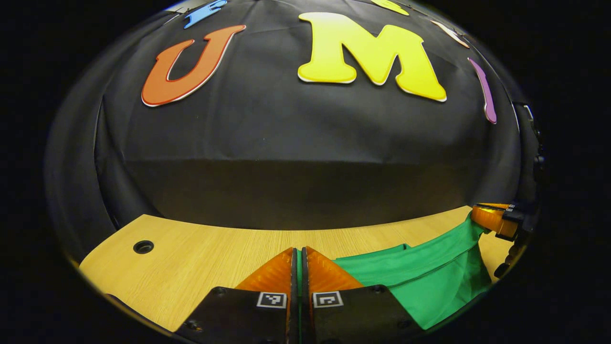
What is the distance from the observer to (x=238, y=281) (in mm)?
142

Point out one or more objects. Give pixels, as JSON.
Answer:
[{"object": "shirt", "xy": [429, 274]}, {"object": "worktop", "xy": [200, 258]}]
